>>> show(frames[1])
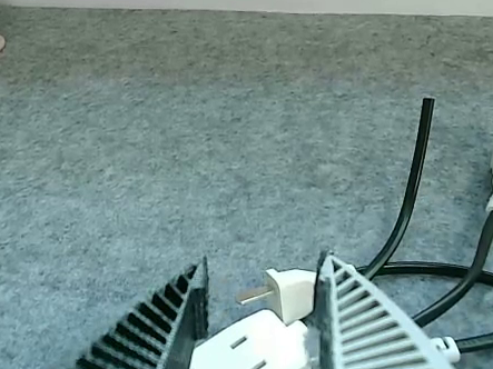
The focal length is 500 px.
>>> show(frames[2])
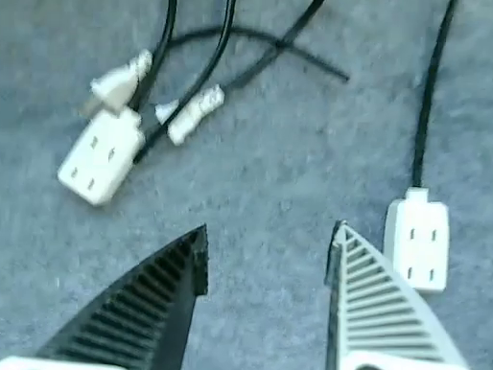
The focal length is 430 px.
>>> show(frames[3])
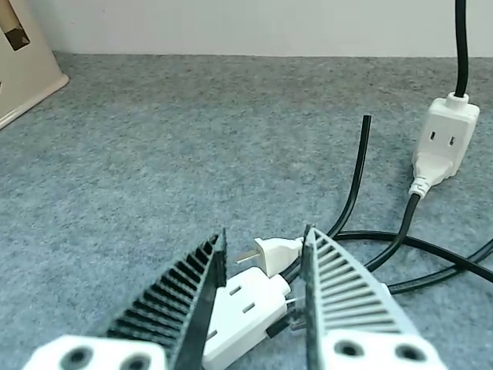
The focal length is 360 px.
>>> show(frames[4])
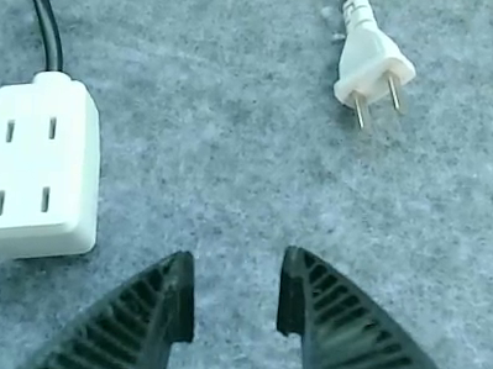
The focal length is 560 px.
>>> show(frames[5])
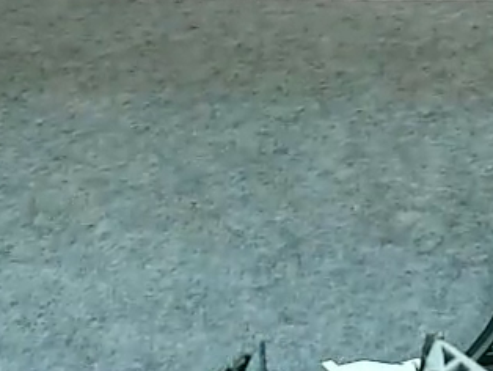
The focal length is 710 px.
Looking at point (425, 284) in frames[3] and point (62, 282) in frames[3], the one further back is point (62, 282) in frames[3].
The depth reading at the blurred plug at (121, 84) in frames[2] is 25 cm.
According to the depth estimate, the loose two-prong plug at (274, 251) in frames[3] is 19 cm from the camera.
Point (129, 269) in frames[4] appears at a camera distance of 16 cm.
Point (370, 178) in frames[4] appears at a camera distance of 18 cm.
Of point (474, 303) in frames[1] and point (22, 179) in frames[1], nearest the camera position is point (474, 303) in frames[1].
